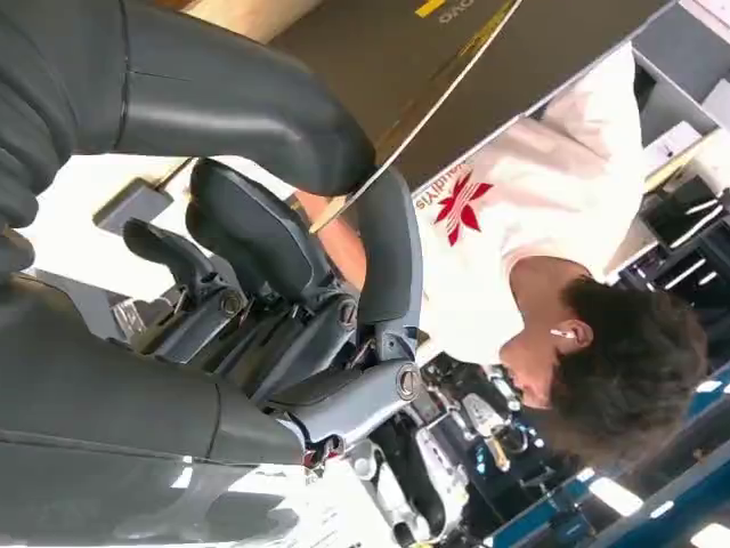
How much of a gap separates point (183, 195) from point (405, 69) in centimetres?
32.3

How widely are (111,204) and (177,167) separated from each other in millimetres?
78

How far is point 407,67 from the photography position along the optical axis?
37.3cm

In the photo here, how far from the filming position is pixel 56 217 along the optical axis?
49.6 cm

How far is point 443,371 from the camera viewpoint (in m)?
4.423

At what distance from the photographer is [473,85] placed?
0.341 meters

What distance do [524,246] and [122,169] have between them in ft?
1.786

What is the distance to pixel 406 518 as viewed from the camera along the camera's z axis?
1.756 meters

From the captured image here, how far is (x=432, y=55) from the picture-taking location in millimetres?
369

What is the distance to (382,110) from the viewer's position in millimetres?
364

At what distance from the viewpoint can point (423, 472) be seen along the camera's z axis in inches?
75.81

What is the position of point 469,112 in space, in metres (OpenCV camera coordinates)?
(0.070, -0.109, 0.332)

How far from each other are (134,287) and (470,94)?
524 millimetres

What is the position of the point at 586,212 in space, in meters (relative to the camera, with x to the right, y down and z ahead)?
(0.322, -0.089, 0.709)

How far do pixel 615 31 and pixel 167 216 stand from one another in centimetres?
49.0

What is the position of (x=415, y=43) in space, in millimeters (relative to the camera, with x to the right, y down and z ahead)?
(39, -178, 381)

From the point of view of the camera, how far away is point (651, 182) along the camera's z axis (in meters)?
2.589
